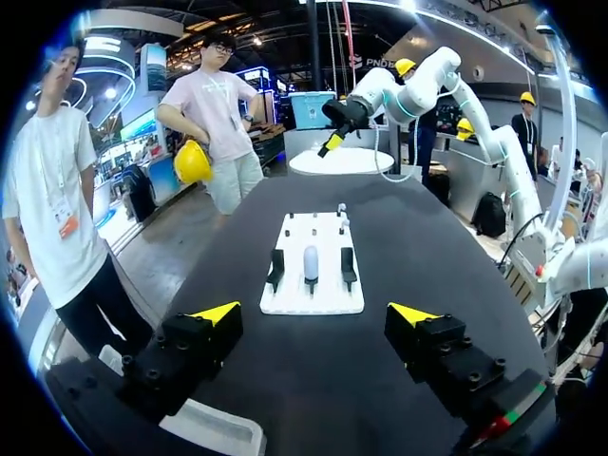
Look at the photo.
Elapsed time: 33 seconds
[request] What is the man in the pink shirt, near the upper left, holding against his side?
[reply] It is a yellow hard hat.
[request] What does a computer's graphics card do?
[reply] It processes and produces the images shown on the screen.
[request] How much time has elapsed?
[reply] 33 seconds
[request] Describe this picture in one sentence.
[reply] A wide-angle view shows a dark table with a white plate of parts on it, gripper jaws in the foreground, and people and a white robot arm around it in a large indoor hall.
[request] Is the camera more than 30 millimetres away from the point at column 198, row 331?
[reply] Yes
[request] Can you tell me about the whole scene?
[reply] This looks like an exhibition hall with bright lights and display booths. A dark table runs through the middle with a white plate holding small parts, and black gripper jaws with yellow tips reach in from the bottom. Two people stand on the left, while a white robot arm and several people in yellow helmets are on the right.
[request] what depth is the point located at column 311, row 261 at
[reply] 293 millimetres
